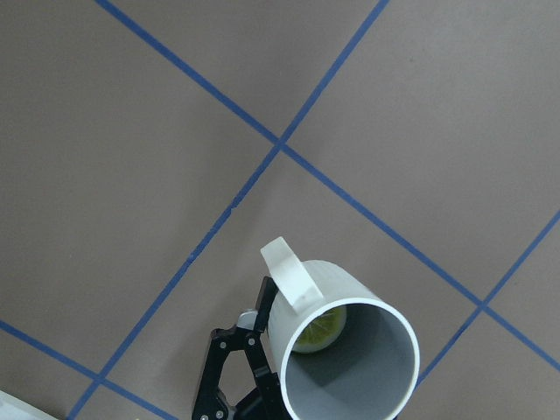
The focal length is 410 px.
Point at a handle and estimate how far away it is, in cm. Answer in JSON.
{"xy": [294, 282], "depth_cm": 25.5}
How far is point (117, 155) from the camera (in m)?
0.496
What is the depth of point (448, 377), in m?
0.631
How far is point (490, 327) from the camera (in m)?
0.624
